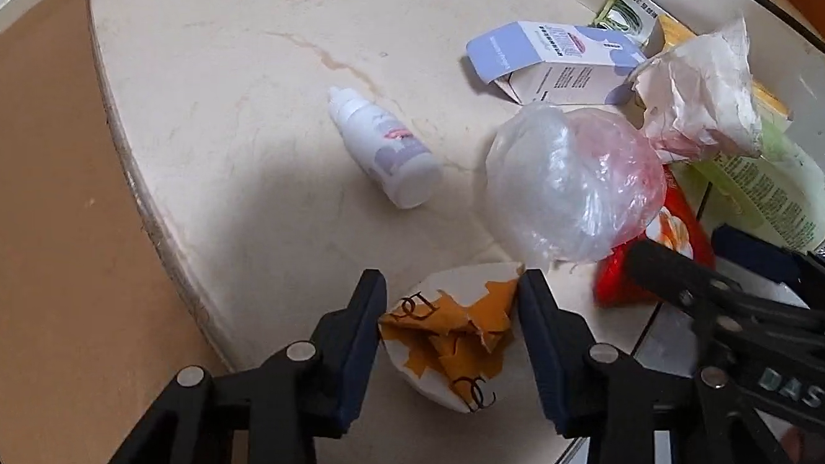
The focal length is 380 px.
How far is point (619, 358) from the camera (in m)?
0.071
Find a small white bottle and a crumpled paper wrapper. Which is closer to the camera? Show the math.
Small white bottle: at (387, 149), depth ≈ 14.1 cm
Crumpled paper wrapper: at (449, 342), depth ≈ 9.9 cm
Comparison: 9.9 < 14.1
Closer to the camera: crumpled paper wrapper
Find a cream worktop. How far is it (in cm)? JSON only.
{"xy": [232, 75], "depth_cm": 18.1}
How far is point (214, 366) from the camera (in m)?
0.102
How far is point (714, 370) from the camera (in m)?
0.063
